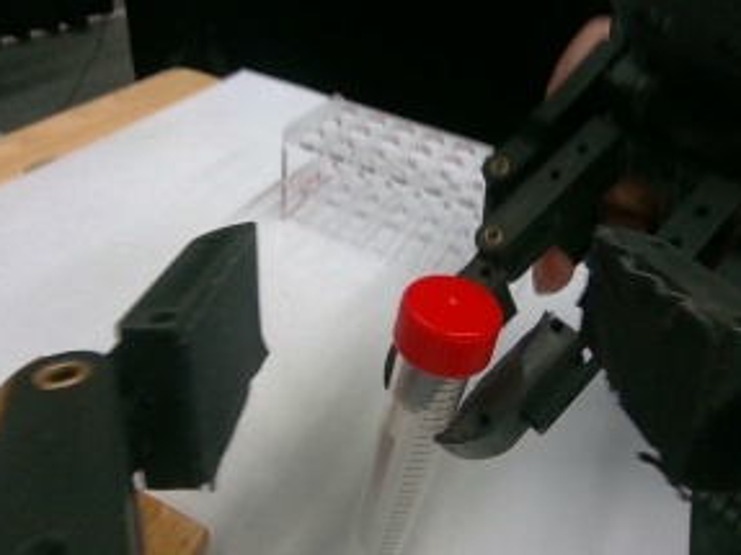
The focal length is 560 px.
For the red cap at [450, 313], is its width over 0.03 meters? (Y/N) N.
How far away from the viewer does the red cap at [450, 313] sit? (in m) 0.109 meters.
